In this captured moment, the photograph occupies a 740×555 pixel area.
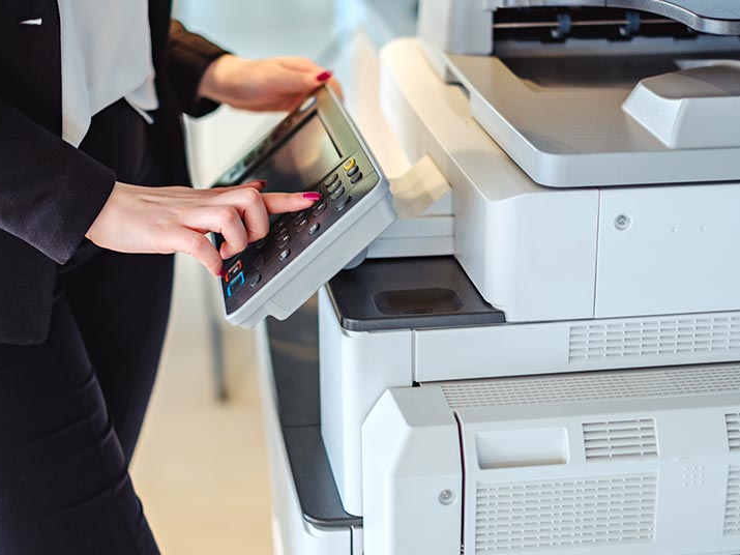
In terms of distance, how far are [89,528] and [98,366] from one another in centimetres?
22

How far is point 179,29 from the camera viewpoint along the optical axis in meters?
1.25

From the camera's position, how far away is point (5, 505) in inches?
33.0

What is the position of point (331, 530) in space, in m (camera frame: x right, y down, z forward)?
(-0.03, 0.21, 0.84)

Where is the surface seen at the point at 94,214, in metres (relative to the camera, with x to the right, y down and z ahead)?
(-0.20, -0.05, 0.75)

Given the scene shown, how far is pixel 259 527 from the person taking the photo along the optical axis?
1.76 meters

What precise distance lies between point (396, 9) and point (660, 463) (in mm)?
1311

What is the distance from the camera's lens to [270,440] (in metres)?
1.19

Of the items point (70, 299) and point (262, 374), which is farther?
point (262, 374)

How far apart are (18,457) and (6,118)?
0.28 metres

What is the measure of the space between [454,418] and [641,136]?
10.2 inches

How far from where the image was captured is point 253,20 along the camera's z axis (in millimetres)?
4692

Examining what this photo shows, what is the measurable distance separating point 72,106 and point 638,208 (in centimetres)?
46

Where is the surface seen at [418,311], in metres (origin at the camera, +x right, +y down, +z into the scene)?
(0.04, 0.03, 0.79)

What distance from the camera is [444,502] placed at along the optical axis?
2.46 feet

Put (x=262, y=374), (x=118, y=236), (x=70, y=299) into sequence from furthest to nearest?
(x=262, y=374) → (x=70, y=299) → (x=118, y=236)

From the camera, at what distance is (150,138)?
1.10 m

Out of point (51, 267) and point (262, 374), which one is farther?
point (262, 374)

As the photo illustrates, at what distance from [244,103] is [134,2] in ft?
0.83

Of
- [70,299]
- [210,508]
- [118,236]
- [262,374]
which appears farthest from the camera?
[210,508]

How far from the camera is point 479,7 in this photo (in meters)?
1.03

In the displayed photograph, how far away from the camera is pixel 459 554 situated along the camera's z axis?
0.77 meters

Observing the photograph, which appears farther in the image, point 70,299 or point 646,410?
point 70,299
